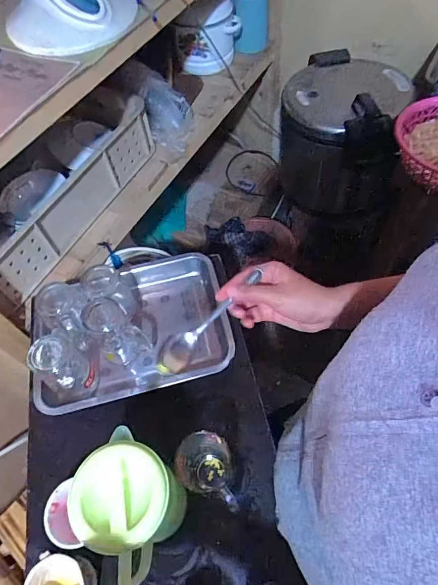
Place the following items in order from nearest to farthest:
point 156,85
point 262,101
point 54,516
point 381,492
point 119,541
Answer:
point 381,492 → point 119,541 → point 54,516 → point 156,85 → point 262,101

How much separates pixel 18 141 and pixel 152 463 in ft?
1.82

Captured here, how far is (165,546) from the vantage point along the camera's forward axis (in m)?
0.58

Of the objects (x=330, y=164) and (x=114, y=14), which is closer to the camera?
(x=114, y=14)

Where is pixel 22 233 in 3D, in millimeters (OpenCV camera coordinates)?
(-388, -116, 784)

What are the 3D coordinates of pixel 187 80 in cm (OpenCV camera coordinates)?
(-9.8, -65.8, 123.0)

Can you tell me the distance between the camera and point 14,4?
0.84 m

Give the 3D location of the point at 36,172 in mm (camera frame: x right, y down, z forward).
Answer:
(-435, -286, 944)

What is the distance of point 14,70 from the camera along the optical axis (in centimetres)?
72.6

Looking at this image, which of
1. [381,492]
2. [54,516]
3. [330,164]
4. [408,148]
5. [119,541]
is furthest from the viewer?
[330,164]

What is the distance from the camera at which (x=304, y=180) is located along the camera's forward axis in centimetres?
128.5

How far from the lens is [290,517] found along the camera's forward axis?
44.3cm

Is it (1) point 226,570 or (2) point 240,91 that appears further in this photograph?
(2) point 240,91

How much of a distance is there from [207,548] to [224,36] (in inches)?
52.45

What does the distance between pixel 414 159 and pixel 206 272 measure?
49.6 cm

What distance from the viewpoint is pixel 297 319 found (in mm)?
446

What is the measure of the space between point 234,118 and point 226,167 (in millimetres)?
255

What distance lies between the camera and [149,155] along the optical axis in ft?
3.43

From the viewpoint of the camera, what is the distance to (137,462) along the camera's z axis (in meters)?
0.45

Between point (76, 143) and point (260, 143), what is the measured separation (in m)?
0.99

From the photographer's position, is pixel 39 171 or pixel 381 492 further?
pixel 39 171

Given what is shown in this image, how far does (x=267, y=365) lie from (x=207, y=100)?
86.7 cm

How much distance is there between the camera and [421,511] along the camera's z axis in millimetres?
221
